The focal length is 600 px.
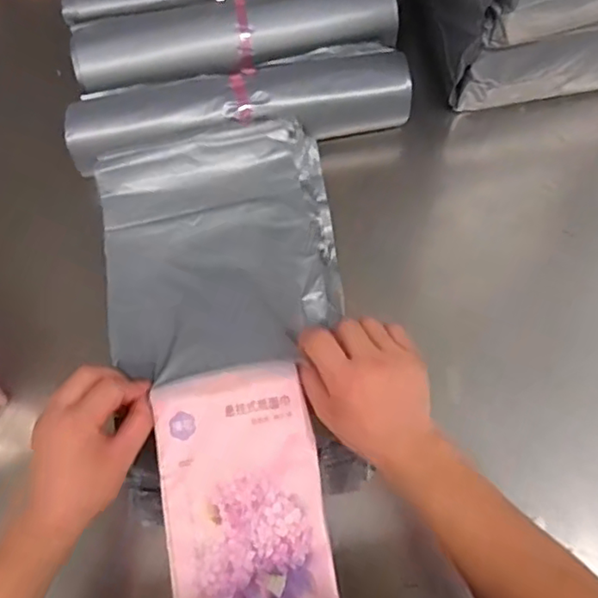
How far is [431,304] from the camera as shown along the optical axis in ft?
3.718

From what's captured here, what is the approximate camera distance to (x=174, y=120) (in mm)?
669

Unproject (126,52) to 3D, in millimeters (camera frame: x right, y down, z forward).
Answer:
(-215, -309, 715)

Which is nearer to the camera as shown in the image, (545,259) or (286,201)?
(286,201)

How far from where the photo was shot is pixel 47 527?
44.3 centimetres

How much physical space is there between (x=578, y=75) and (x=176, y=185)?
1.606 ft

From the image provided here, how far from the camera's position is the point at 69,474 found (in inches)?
17.90

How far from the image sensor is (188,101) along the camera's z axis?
66.9cm

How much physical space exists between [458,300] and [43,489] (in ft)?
2.692

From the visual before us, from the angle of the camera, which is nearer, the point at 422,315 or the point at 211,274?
the point at 211,274

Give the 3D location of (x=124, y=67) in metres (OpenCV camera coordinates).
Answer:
(-0.217, -0.287, 0.711)

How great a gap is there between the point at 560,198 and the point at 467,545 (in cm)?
62.1

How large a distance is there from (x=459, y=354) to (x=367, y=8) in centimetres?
64.2

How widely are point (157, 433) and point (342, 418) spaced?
15.7cm

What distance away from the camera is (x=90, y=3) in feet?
2.463

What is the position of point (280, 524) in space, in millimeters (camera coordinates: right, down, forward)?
(-16, 178, 492)

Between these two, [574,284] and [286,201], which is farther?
[574,284]

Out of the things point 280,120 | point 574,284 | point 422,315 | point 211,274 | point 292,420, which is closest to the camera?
point 292,420

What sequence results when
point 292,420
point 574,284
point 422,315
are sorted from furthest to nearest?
point 422,315
point 574,284
point 292,420

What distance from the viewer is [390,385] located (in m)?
0.472

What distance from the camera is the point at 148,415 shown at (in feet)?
1.645

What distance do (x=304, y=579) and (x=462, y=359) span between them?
27.85 inches

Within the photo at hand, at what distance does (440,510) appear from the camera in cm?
45.1
